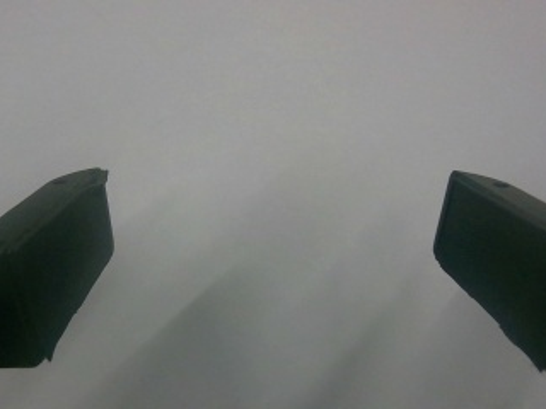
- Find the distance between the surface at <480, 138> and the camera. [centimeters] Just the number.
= 19.3
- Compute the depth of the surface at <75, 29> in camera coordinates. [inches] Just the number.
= 8.6
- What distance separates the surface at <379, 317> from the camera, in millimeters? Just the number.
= 148
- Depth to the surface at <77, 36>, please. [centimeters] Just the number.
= 21.3
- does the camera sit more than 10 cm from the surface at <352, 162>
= yes
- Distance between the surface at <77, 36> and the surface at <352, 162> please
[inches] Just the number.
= 7.0
